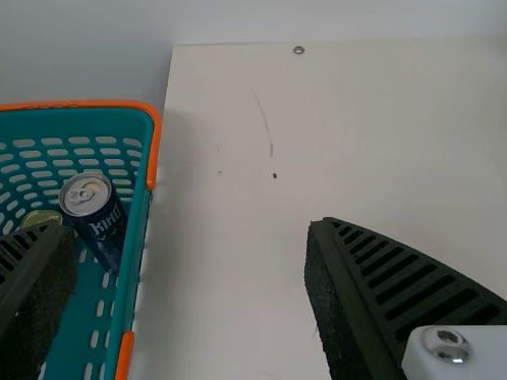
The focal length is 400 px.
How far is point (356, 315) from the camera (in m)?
0.082
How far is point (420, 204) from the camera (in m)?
0.388
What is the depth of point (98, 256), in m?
0.474
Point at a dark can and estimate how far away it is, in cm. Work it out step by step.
Pixel: (91, 206)
Edge pixels: (80, 235), (120, 205)
Apparent size = √((120 − 80)² + (235 − 205)²) = 50 px
Actual size ≈ 5.2 cm
Distance from the camera = focal length × actual size / apparent size = 400 × 5.2 / 50 = 41.6 cm
